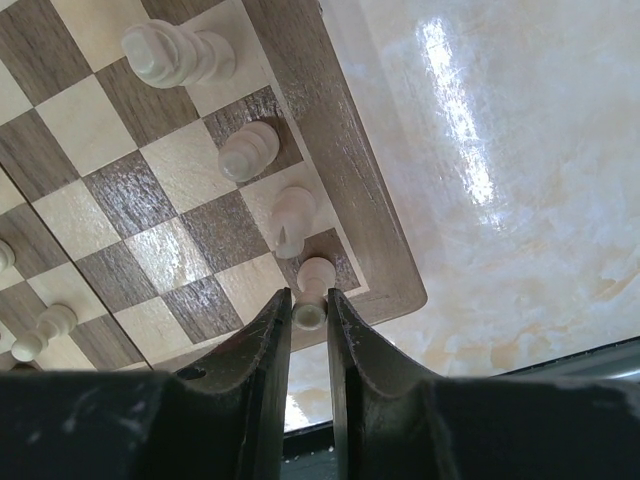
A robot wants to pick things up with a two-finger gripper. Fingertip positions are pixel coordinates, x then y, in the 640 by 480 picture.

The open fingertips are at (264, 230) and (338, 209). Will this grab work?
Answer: Yes

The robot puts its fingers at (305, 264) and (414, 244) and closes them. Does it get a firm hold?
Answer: No

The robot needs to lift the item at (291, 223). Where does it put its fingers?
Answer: [[257, 224], [340, 196]]

